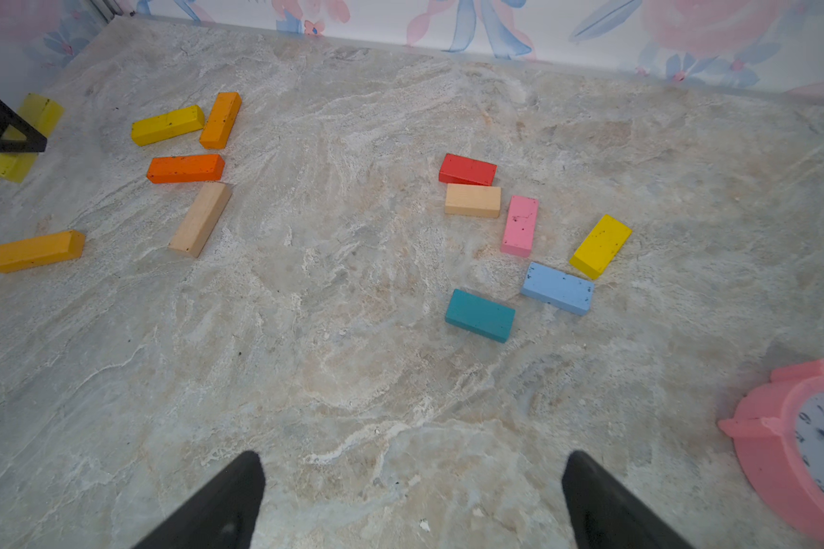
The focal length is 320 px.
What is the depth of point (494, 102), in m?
0.429
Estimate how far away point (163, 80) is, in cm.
49.3
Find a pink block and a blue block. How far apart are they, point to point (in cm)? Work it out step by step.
Pink block: at (523, 207), depth ≈ 34.4 cm
Blue block: at (549, 284), depth ≈ 30.8 cm
Gap in the image plane ≈ 7.9 cm
Depth gap = 34.4 − 30.8 = 3.6 cm
Distance = √(gap in the image plane² + depth gap²) = √(7.9² + 3.6²) = 8.7 cm
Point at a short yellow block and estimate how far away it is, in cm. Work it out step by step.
Position in the image: (606, 239)
Edges: (582, 271), (619, 221)
Span in the image = √((619 − 582)² + (271 − 221)²) = 62 px
True span ≈ 6.6 cm
Distance from the camera = focal length × true span ÷ span in the image = 320 × 6.6 ÷ 62 = 34.1 cm
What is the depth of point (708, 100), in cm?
40.5
